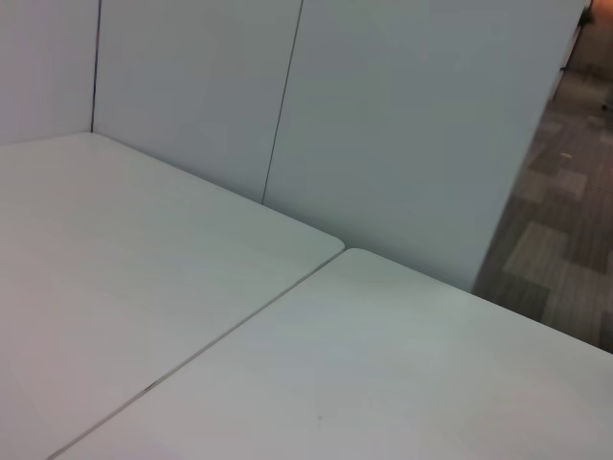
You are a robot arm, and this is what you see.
Which one is more in the foreground, the spot at column 85, row 57 or the spot at column 458, row 175?
spot at column 458, row 175
Give me the direct distance from the spot at column 406, row 83 to the spot at column 470, row 302. I need it in centimeters. Digits only.
33.1
The spot at column 569, row 195 or the spot at column 470, row 302: which one is farther away from the camera?
spot at column 569, row 195
I'd like the distance from the camera to the spot at column 297, row 126. I need it in centimeters. Digits only.
95.9
What's the z-distance of the spot at column 406, row 83 from the camera, in centimeters? Digits only.
85.5
